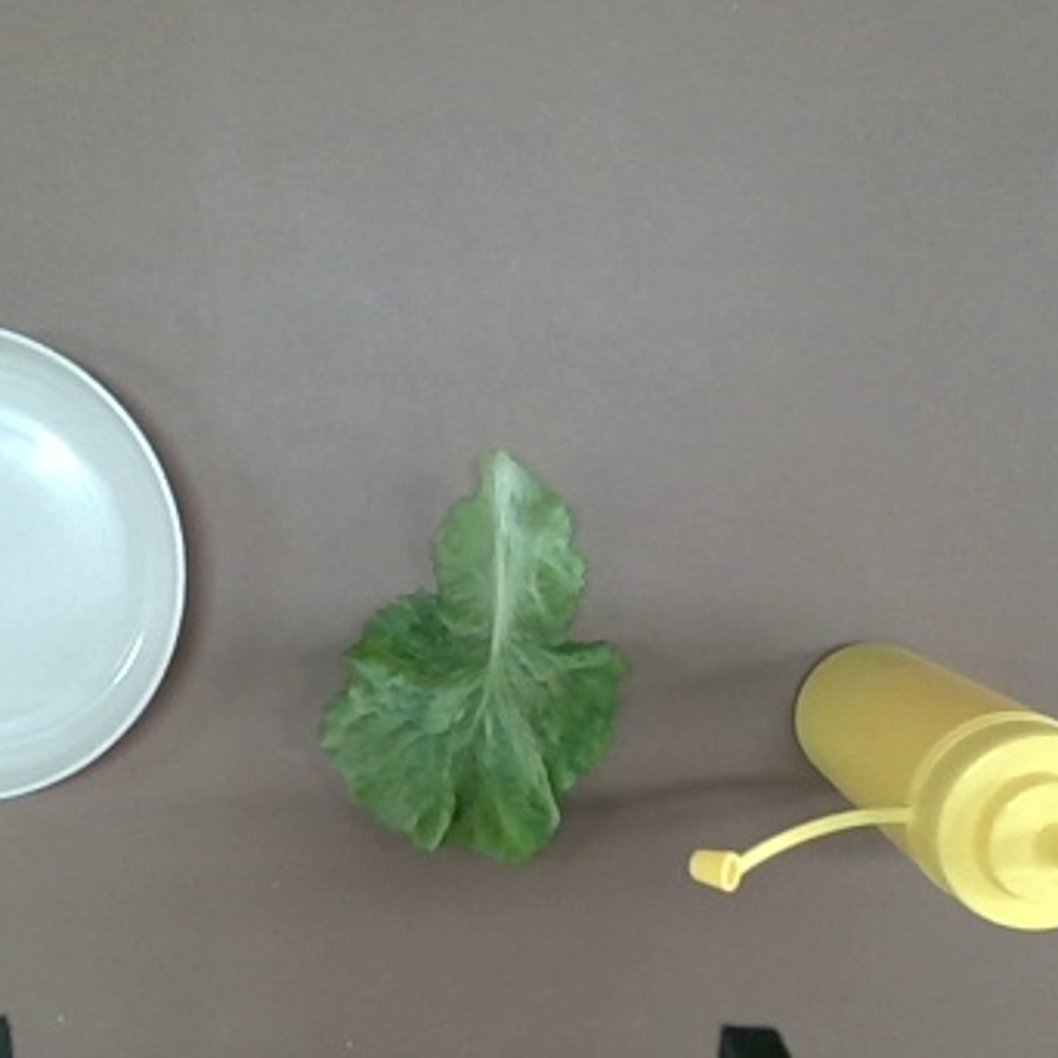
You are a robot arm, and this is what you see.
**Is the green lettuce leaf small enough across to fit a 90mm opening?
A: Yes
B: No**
B: No

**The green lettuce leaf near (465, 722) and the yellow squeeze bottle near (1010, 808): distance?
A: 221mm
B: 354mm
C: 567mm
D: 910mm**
A: 221mm

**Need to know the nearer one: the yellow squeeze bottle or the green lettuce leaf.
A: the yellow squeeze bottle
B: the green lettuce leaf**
A: the yellow squeeze bottle

